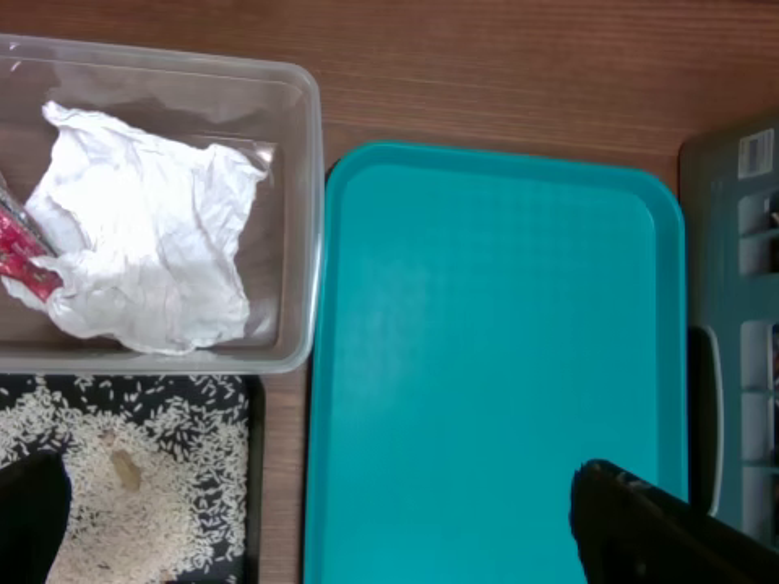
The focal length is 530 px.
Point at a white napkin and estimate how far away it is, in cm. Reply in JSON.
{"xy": [138, 203], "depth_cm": 37.3}
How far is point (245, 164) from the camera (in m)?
0.397
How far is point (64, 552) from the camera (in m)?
0.357
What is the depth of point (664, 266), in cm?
44.6
